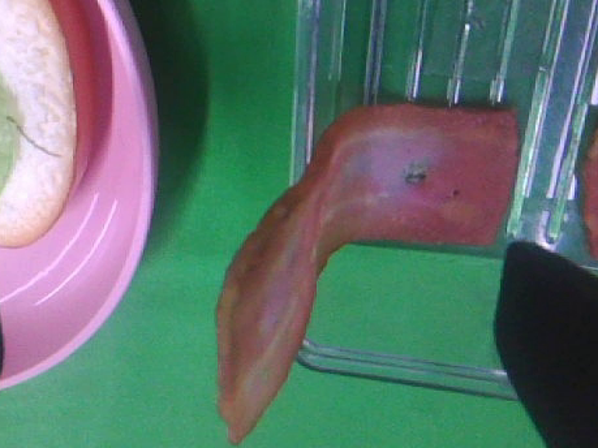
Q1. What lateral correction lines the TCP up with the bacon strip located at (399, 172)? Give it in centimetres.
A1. For the bacon strip located at (399, 172): 4.8 centimetres right.

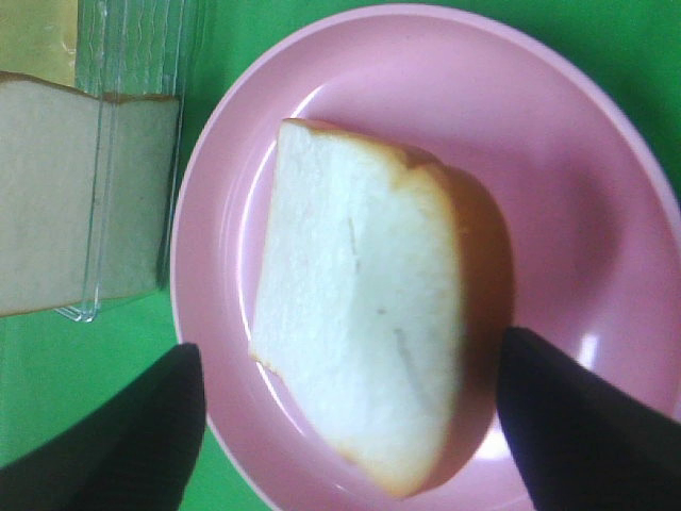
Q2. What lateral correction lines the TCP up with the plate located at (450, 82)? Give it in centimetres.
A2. For the plate located at (450, 82): 4.2 centimetres right.

